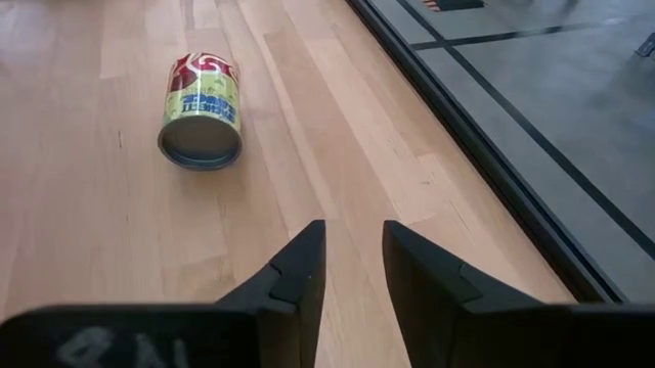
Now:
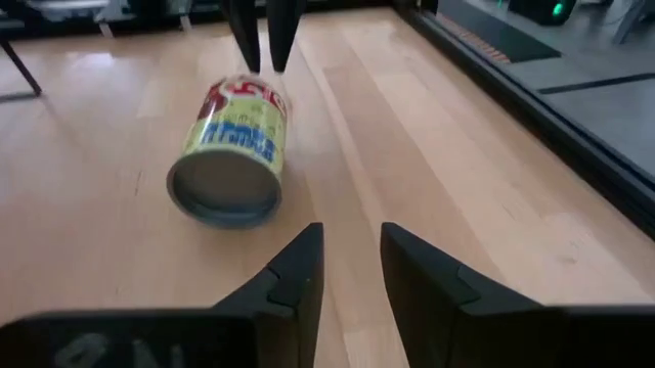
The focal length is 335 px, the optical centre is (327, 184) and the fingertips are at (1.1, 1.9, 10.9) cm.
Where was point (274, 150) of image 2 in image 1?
[235, 113]
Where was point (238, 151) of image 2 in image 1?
[211, 116]
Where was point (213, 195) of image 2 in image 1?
[191, 147]
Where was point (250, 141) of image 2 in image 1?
[218, 108]
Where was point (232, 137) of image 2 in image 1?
[205, 106]
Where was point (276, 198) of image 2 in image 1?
[238, 148]
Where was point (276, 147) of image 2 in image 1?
[236, 111]
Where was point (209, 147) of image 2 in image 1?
[189, 114]
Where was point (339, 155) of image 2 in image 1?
[279, 111]
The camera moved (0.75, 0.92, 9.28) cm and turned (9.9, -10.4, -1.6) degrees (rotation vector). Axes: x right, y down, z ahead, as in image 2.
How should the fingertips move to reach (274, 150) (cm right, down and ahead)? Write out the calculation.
Same point in image 1: (235, 113)
Lens distortion: small
Corrected for the turn = (235, 113) rotated by (-9.9, 10.4, 1.6) degrees = (300, 172)
Shift in x = 300 - 274 = 26 px
Pixels from centre = 300 - 327 = -27 px
Depth = (focal length × move right - pixels from centre × move ahead) / shift = (335 × 0.75 - (-27) × 9.28) / 26 = (251.25 - (-250.56)) / 26 = 501.81 / 26 = 19.3 cm
Right of the camera = (x - centre x) × depth / focal length = (274 - 327) × 19.3 / 335 = -3.1 cm
Down from the camera = (y - centre y) × depth / focal length = (150 - 184) × 19.3 / 335 = -2.0 cm
From the fingertips = (right, down, depth) - fingertips = (-3.1, -2.0, 19.3) - (1.1, 1.9, 10.9) = (-4.2, -3.9, 8.4) cm
Would the fingertips close on that exact spot? no
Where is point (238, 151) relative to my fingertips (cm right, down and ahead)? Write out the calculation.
Same point in image 1: (211, 116)
Lens distortion: small
Corrected for the turn = (211, 116) rotated by (-9.9, 10.4, 1.6) degrees = (278, 174)
Shift in x = 278 - 238 = 40 px
Pixels from centre = 278 - 327 = -49 px
Depth = (focal length × move right - pixels from centre × move ahead) / shift = (335 × 0.75 - (-49) × 9.28) / 40 = (251.25 - (-454.72)) / 40 = 705.97 / 40 = 17.6 cm
Right of the camera = (x - centre x) × depth / focal length = (238 - 327) × 17.6 / 335 = -4.7 cm
Down from the camera = (y - centre y) × depth / focal length = (151 - 184) × 17.6 / 335 = -1.7 cm
From the fingertips = (right, down, depth) - fingertips = (-4.7, -1.7, 17.6) - (1.1, 1.9, 10.9) = (-5.8, -3.6, 6.7) cm
Would the fingertips close on that exact spot? no
